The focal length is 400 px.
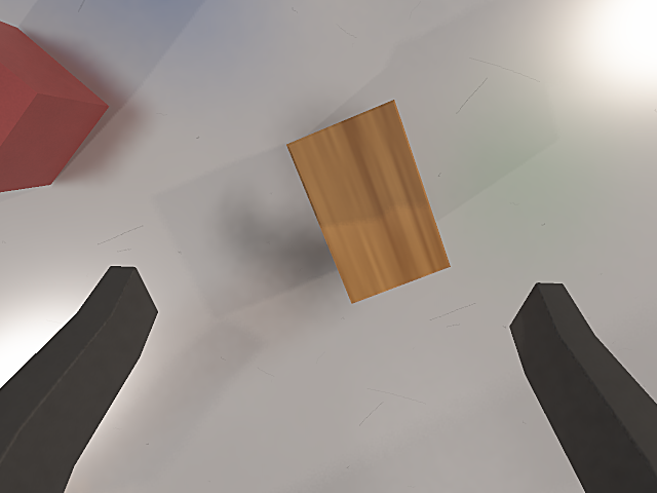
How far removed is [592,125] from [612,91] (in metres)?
0.016

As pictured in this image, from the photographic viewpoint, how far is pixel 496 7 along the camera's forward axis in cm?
17.0

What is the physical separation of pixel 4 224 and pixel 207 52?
0.411 ft

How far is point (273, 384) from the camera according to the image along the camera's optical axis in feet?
0.694

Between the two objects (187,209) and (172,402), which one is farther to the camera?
(172,402)

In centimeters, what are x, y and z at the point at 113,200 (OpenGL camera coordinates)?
(-10.0, 2.1, -18.6)

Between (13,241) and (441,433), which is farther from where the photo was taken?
(441,433)

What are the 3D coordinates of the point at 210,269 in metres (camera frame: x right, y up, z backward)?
(-0.057, -0.011, -0.195)

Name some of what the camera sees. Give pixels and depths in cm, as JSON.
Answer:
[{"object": "block", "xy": [370, 201], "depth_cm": 13.6}]

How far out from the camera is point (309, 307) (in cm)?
20.1

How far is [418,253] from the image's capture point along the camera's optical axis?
0.463ft

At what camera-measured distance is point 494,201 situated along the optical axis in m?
0.190

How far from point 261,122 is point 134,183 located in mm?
65

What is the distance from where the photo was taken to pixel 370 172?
13.4 centimetres

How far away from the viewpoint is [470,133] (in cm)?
18.2

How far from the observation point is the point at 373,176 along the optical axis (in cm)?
13.4

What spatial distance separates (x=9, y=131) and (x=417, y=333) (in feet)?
0.616
